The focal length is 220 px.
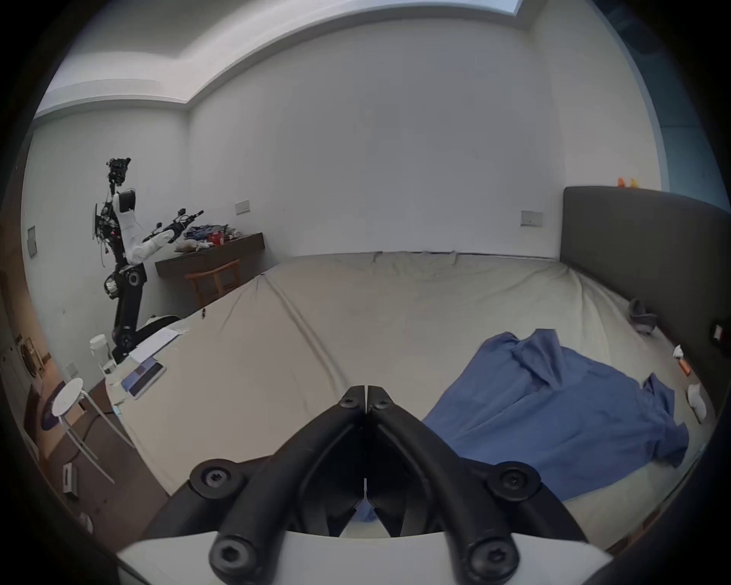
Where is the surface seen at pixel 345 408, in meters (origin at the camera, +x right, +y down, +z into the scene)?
(-0.008, 0.048, 0.083)

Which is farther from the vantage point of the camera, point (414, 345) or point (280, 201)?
point (280, 201)

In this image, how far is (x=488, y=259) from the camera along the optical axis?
44.85 inches

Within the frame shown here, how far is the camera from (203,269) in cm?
115.6

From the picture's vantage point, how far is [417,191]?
48.50 inches

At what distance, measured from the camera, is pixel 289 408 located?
358 millimetres

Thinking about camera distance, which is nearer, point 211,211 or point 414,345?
point 414,345

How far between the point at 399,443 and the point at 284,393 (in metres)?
0.407

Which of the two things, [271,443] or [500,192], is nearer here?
[271,443]

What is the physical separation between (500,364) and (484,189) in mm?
1153

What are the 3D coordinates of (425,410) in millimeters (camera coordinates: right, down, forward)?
(105, 206, 337)

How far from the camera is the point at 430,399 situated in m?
0.358

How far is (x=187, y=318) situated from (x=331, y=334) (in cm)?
72.2

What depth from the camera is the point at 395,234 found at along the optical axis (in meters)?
1.377

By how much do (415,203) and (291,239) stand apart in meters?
0.958

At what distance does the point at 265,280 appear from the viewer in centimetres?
111.4

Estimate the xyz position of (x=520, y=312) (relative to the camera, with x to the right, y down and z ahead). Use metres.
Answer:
(0.500, 0.061, 0.585)

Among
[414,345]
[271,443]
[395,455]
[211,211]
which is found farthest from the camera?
[211,211]

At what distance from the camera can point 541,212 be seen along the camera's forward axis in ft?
3.421

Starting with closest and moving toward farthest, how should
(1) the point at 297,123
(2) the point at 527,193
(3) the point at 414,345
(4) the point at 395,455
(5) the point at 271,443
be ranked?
(4) the point at 395,455
(5) the point at 271,443
(3) the point at 414,345
(2) the point at 527,193
(1) the point at 297,123

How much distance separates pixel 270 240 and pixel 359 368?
1515 mm

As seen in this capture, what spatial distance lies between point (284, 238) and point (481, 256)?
1423mm

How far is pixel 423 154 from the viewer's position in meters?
1.125
